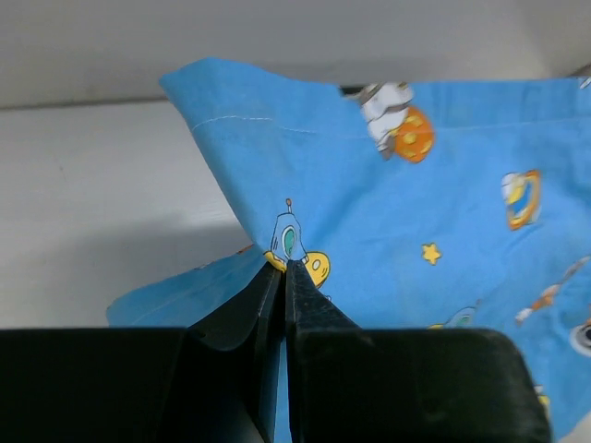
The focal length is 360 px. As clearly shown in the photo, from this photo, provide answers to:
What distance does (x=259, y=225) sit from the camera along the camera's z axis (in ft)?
0.468

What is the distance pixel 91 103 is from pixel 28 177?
3.64 inches

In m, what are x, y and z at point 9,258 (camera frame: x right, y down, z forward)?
(-0.251, 0.028, 0.312)

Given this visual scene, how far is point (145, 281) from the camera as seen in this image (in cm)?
34.8

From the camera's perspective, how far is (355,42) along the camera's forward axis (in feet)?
1.222

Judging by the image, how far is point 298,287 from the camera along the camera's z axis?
0.108 metres

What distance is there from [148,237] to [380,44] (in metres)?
0.318

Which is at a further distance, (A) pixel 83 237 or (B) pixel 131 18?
(A) pixel 83 237

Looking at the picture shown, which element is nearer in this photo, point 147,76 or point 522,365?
point 522,365

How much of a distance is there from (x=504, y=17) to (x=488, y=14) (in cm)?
3.2

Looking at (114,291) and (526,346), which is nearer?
(526,346)

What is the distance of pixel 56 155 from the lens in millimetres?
341

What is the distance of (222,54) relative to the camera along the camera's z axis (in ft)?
1.101

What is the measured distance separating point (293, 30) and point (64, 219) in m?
0.274

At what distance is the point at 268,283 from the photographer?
111 mm

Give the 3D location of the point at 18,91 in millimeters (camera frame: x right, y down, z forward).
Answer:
(-243, -117, 310)

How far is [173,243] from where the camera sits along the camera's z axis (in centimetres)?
36.4
